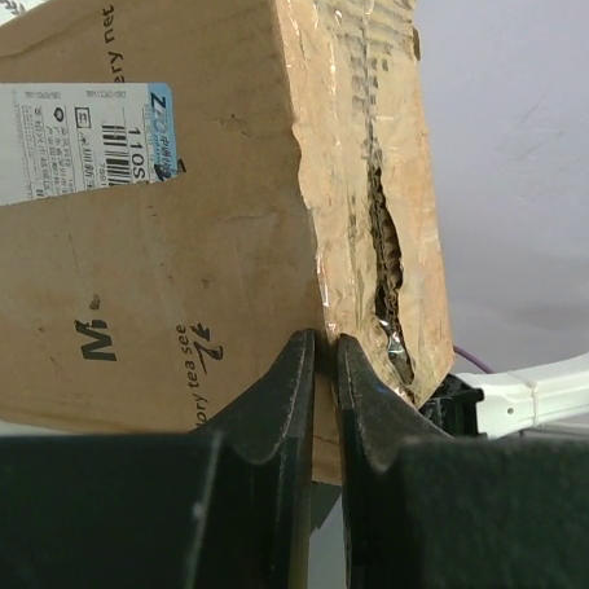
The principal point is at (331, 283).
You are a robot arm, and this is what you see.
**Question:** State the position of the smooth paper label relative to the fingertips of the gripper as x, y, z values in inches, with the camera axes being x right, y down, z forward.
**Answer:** -4.2, -2.6, 0.9

